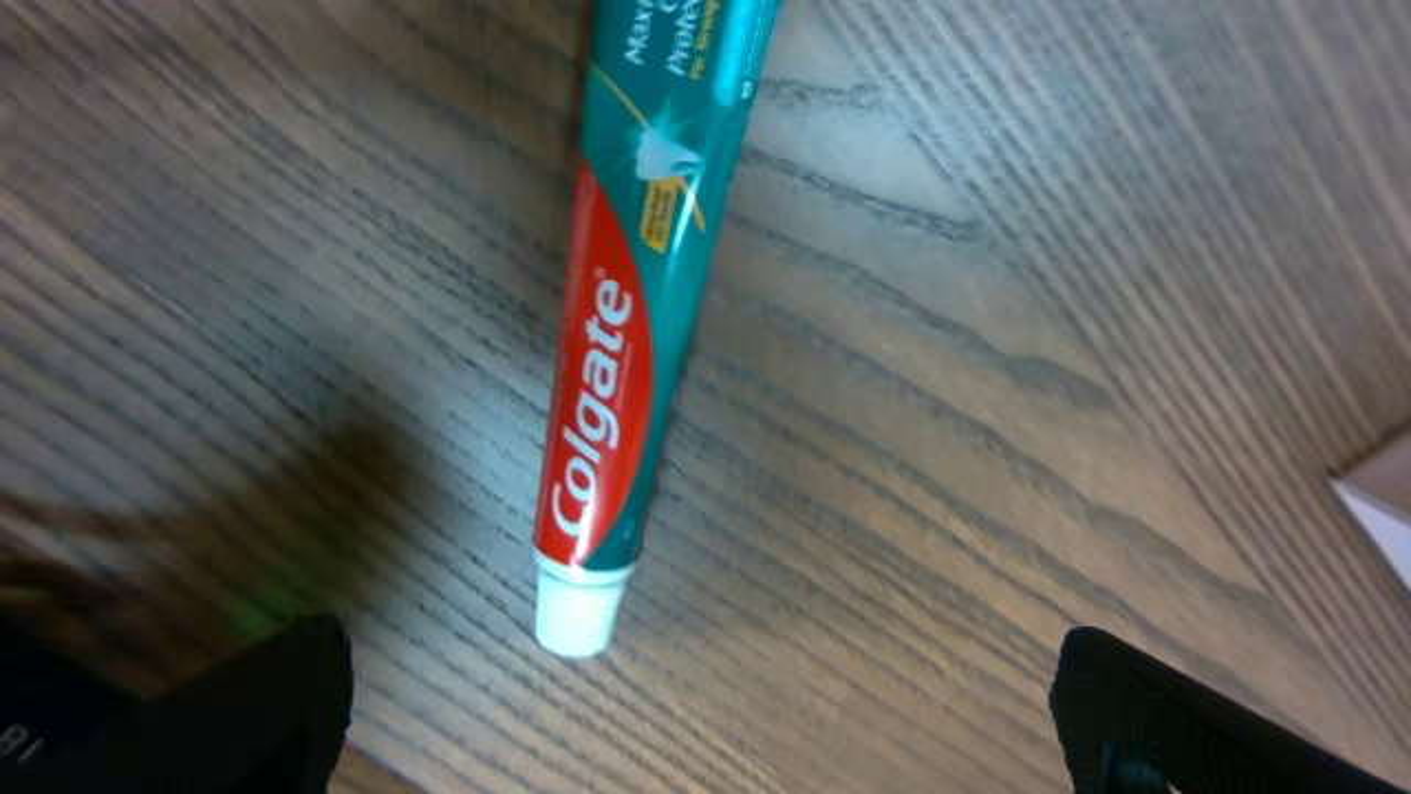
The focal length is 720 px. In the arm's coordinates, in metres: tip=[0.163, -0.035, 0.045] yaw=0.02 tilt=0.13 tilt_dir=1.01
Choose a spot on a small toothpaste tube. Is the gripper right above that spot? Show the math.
Small toothpaste tube: at (677, 47)
Spot straight below the gripper: (684, 464)
Offset right in the picture ≈ -0.002 m
Offset up in the picture ≈ 0.077 m
Picture right, in the arm's axes = (cos(yaw), sin(yaw)) = (cos(0.02), sin(0.02)) = (1.000, 0.020)
Picture up, in the arm's axes = (-sin(yaw), cos(yaw)) = (-0.020, 1.000)
Move = offset right · picture right + offset up · picture up = -0.002 · (1.000, 0.020) + 0.077 · (-0.020, 1.000) = (-0.004, 0.077) m
Goal = tip + move = (0.163, -0.035) + (-0.004, 0.077) = (0.159, 0.042) m
Length of the move = √((-0.004)² + 0.077²) = 0.077 m
Lined up (within 0.02 m)? 0.077 ≥ 0.02, so no
